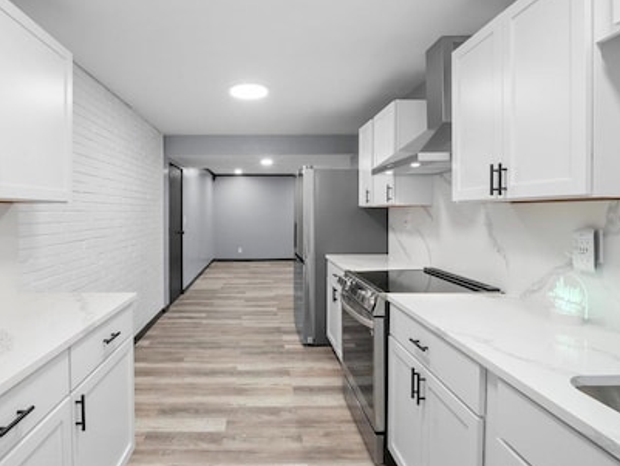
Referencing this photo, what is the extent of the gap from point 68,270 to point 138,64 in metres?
1.52

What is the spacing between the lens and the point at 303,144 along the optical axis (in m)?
5.34

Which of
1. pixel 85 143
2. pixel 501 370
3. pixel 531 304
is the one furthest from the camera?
pixel 85 143

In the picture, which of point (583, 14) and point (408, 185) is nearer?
point (583, 14)

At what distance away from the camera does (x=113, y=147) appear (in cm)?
332

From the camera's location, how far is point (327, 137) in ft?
17.7

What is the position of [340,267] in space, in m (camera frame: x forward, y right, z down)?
(3.42, 0.23, 0.28)

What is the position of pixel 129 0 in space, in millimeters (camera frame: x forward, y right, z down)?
(1745, -883, -1129)

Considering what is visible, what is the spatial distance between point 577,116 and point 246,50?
1830 millimetres

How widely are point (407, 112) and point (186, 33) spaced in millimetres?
1733

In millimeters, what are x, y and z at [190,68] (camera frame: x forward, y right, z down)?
(2699, -877, -1196)

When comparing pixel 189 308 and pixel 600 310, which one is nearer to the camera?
pixel 600 310

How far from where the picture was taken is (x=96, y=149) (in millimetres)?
2966

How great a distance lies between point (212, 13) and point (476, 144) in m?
1.45

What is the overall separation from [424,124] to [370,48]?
32.8 inches

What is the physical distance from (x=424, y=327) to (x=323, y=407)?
1396 millimetres

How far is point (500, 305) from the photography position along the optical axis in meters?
2.01

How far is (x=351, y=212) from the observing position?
4175 mm

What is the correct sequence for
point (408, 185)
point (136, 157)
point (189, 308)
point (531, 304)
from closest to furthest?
point (531, 304)
point (408, 185)
point (136, 157)
point (189, 308)

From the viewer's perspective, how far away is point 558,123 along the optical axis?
4.69 feet

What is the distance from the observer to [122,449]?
6.11ft

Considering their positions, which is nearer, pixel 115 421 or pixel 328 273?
pixel 115 421

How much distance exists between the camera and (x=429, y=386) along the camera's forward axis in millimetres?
1742
